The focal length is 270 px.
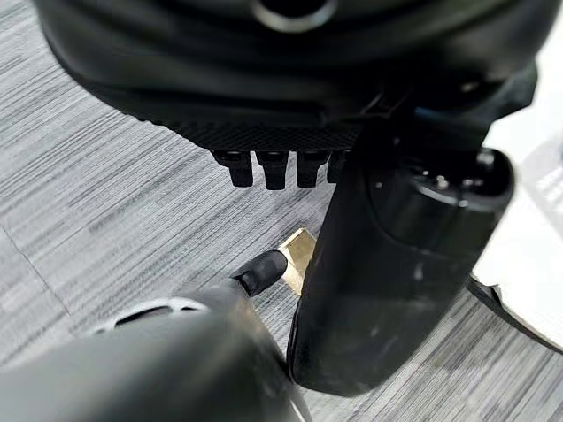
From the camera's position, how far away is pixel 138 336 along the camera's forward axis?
119 millimetres

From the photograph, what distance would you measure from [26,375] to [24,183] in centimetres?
67.2

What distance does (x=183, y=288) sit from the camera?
0.574 metres

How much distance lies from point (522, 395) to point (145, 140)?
1043 mm

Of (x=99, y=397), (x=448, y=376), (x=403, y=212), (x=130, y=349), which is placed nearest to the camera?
(x=403, y=212)

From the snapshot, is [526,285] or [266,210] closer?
[526,285]

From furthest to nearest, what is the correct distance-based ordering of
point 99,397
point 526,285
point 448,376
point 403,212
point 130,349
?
point 448,376
point 526,285
point 130,349
point 99,397
point 403,212

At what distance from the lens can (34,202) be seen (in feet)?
1.937

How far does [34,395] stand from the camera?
0.094 m

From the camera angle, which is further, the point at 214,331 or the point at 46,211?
the point at 46,211

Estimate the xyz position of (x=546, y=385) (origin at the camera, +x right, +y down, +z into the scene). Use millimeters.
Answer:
(623, 410, 579)

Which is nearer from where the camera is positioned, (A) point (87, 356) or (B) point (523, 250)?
(A) point (87, 356)

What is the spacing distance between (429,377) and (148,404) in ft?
2.245

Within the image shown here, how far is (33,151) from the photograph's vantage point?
613 mm

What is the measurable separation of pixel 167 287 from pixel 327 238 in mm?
586

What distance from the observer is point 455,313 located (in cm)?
60.3

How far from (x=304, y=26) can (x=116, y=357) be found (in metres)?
0.128

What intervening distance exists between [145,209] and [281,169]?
0.546 metres

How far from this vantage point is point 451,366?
0.577m

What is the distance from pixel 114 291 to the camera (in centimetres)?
56.4

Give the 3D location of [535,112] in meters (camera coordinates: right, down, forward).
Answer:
(0.289, -0.112, 0.298)

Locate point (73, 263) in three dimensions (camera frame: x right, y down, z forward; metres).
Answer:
(-0.425, 0.108, 0.571)

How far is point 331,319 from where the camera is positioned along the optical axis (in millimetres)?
68
